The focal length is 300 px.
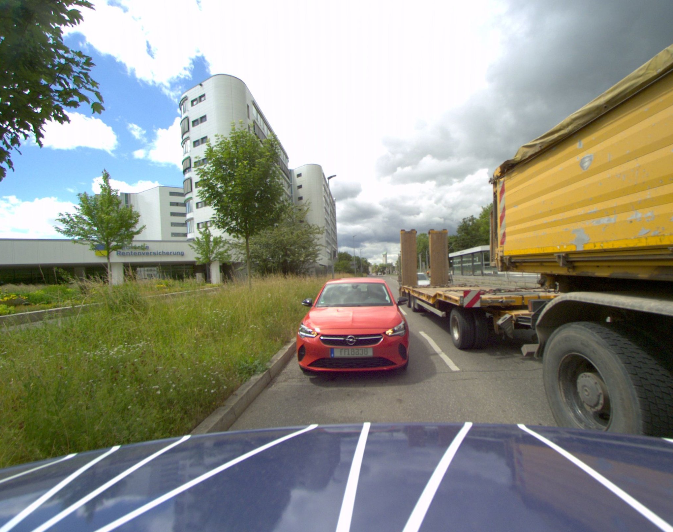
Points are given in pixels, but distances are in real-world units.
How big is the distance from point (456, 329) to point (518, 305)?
1.15 meters

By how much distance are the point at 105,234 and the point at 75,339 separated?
13124mm

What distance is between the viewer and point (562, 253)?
218 centimetres

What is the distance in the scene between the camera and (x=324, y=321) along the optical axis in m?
4.76

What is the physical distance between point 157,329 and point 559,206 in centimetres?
704

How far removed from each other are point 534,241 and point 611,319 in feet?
2.94

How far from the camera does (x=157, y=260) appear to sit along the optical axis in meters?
37.2

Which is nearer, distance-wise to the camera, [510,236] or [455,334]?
[510,236]

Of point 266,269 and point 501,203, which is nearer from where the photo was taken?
point 501,203

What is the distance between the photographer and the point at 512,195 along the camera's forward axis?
9.87ft

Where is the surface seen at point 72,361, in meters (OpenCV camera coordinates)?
(-3.68, 1.36, 4.65)

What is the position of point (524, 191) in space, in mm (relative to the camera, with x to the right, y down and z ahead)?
(1832, -719, 2733)

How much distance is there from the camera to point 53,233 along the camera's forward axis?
16064 millimetres

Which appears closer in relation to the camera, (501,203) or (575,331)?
(575,331)

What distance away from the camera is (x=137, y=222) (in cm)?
1758

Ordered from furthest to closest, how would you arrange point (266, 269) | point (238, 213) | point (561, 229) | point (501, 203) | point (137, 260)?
point (137, 260) > point (266, 269) > point (238, 213) > point (501, 203) > point (561, 229)

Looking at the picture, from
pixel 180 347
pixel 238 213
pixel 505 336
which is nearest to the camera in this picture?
pixel 505 336

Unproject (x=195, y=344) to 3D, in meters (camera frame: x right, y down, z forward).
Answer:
(-2.49, 1.42, 5.68)

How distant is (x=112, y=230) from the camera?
16696 mm

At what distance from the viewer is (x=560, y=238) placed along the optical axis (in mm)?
2201

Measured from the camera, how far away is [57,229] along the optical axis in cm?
1642

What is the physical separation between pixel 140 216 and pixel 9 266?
2968cm

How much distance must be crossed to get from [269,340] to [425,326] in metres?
4.80
